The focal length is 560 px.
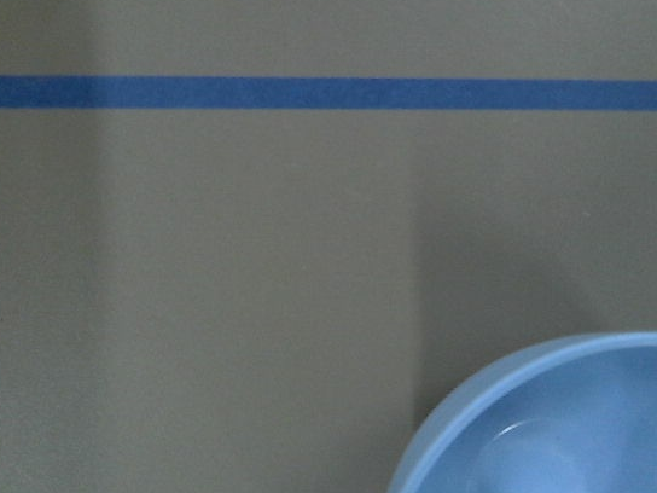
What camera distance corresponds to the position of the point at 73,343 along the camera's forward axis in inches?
7.08

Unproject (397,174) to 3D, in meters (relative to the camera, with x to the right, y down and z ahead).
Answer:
(0.023, -0.024, 0.184)

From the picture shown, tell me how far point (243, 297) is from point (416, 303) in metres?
0.057

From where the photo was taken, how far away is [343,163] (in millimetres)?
183

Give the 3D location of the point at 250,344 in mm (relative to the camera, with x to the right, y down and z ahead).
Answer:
(-25, 32, 184)

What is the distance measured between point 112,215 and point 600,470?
0.178 metres

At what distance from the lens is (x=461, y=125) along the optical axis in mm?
185

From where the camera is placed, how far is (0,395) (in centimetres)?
17.9

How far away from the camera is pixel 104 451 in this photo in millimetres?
182

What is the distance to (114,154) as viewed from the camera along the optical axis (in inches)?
6.99

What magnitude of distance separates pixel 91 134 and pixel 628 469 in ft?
0.665

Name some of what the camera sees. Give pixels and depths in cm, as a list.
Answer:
- bowl (579, 447): 17.9 cm

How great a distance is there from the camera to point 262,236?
182 mm

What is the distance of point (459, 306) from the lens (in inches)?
7.42

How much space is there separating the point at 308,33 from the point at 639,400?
0.158 metres
